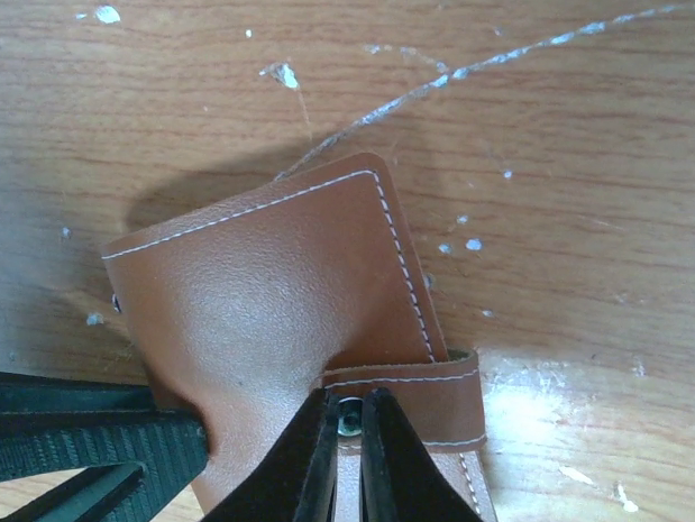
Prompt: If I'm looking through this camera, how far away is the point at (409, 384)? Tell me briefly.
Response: Somewhere near 9.6cm.

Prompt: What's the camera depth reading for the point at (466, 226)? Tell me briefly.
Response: Around 10.1cm.

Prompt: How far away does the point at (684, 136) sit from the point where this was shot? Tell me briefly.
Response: 8.6cm or so.

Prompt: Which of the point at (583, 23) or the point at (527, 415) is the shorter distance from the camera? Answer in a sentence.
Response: The point at (583, 23) sits closer.

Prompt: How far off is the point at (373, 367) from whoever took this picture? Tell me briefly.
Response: Close to 9.8cm.

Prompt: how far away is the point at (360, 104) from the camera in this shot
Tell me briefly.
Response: About 9.9cm.

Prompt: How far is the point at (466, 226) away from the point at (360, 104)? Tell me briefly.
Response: About 3.7cm.

